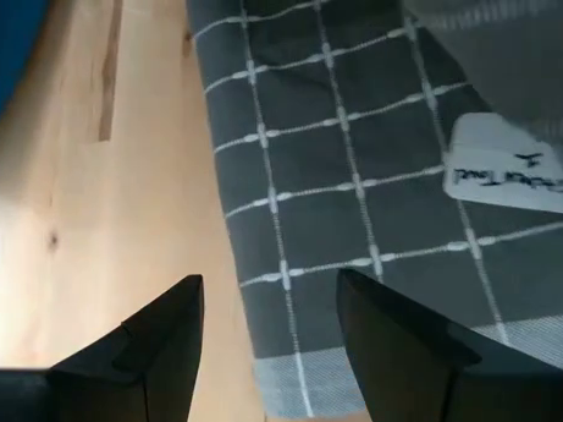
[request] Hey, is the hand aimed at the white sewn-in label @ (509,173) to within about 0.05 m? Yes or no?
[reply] no
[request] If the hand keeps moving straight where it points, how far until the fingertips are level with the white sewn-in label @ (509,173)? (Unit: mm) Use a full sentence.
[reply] The forward distance from the fingertips along the gripper's axis to the white sewn-in label @ (509,173) is 36 mm.
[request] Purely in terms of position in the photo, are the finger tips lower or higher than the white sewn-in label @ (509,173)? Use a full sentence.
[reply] In the photo, the finger tips appear lower than the white sewn-in label @ (509,173).
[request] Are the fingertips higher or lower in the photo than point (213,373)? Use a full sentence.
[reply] In the photo, the fingertips appear higher than point (213,373).
